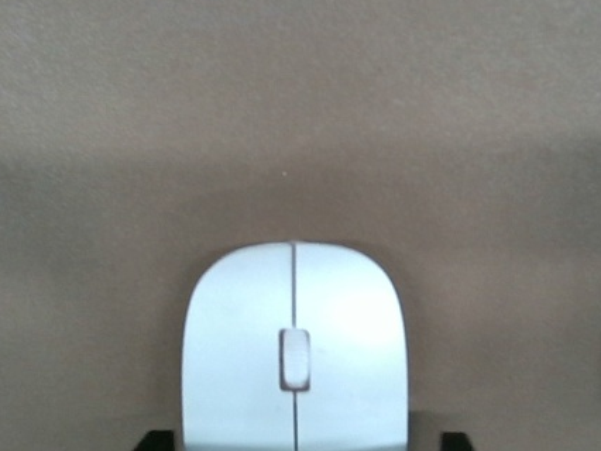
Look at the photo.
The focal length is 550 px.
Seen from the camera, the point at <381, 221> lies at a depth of 0.143 m.
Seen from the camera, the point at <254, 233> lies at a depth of 0.145 m.
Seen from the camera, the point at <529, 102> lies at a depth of 0.136 m.
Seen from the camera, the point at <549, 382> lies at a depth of 0.148 m.
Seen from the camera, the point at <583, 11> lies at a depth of 0.133 m.
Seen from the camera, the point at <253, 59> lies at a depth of 0.138 m.
